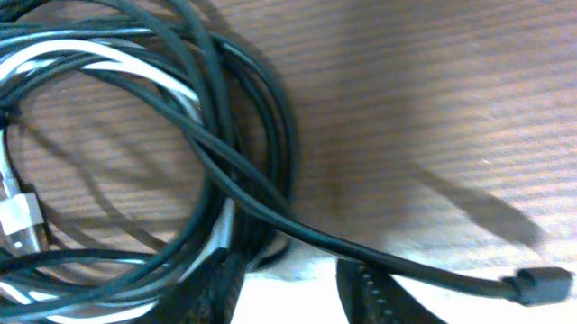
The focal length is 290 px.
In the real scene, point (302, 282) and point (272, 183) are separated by 0.042 metres, point to point.
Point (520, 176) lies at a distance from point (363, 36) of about 0.075 metres.
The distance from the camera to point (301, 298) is 0.114 metres.
